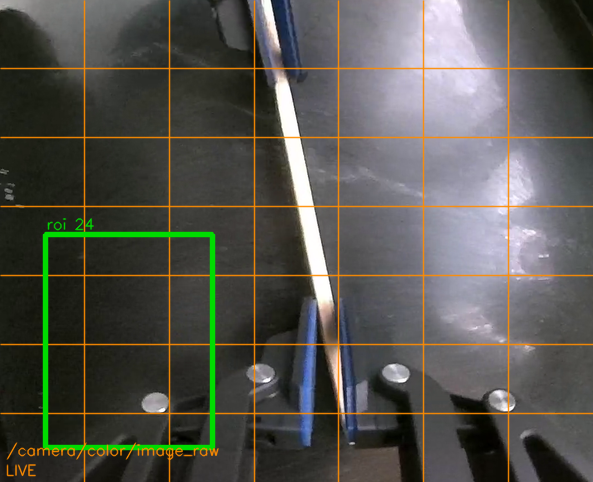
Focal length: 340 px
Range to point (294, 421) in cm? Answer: It's roughly 6.3 cm from the lens.
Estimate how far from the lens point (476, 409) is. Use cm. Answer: The depth is 6.2 cm.
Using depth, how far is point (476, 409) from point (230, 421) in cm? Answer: Approximately 5.3 cm.
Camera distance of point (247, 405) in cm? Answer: That's 6.3 cm.
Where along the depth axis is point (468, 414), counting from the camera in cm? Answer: Somewhere near 6.2 cm.
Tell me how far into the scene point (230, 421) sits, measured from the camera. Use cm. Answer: Estimated at 5.8 cm.
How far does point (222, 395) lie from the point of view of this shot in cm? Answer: I'd say 6.7 cm.
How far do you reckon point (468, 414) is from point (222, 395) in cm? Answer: It's about 5.4 cm.
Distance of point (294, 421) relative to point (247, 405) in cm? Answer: About 1.0 cm apart.
